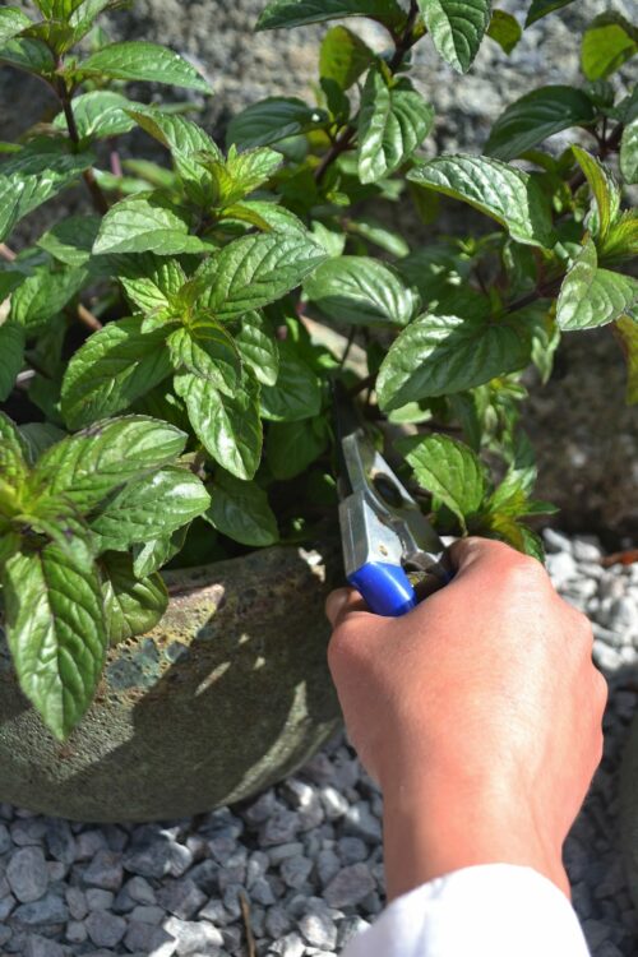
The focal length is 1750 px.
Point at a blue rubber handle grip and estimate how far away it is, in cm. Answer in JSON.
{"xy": [384, 588], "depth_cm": 61.1}
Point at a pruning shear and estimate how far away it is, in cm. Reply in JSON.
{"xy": [382, 525], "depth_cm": 63.8}
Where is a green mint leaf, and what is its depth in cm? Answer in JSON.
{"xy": [106, 458], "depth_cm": 56.6}
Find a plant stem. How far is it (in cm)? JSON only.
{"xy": [75, 142], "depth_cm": 65.2}
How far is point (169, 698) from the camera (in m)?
0.638
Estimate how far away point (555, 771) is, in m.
0.558
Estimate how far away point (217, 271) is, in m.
0.613
